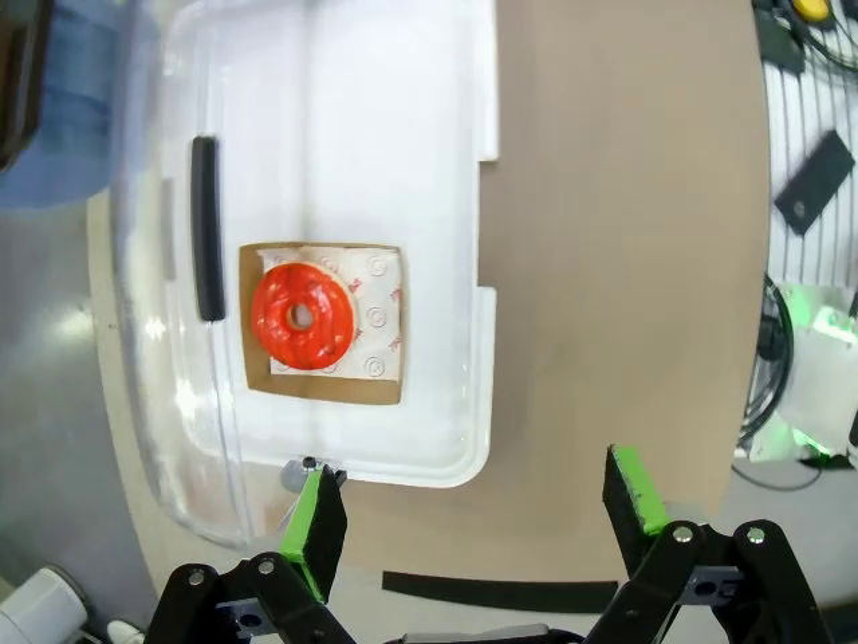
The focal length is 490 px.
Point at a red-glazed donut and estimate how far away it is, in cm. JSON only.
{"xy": [314, 345], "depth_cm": 39.4}
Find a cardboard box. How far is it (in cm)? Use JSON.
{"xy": [341, 389], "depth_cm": 41.6}
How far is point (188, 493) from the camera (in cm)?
48.4
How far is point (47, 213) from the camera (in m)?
1.454
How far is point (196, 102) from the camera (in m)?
0.394
